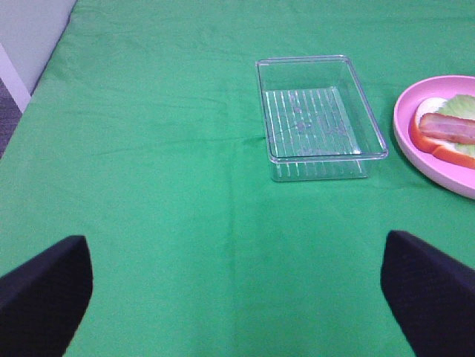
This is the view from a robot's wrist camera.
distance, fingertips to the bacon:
16.2 inches
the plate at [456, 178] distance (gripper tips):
16.2 inches
